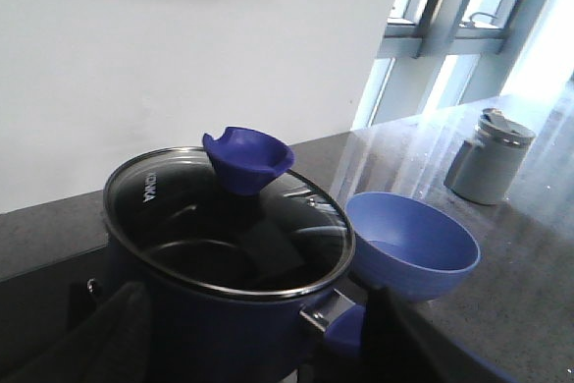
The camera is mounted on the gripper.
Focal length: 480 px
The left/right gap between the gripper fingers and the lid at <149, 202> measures 6.7 cm to the left.
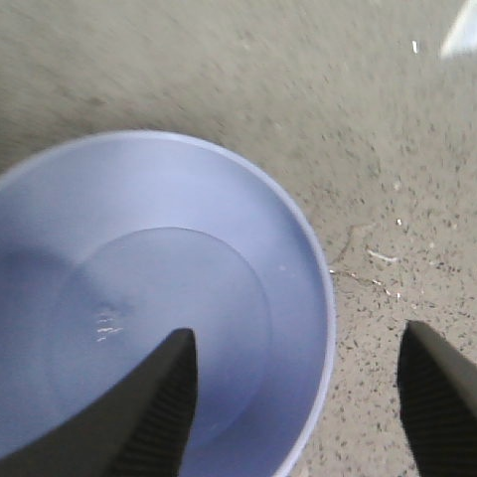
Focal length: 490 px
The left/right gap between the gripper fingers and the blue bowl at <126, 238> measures 8.6 cm to the left.
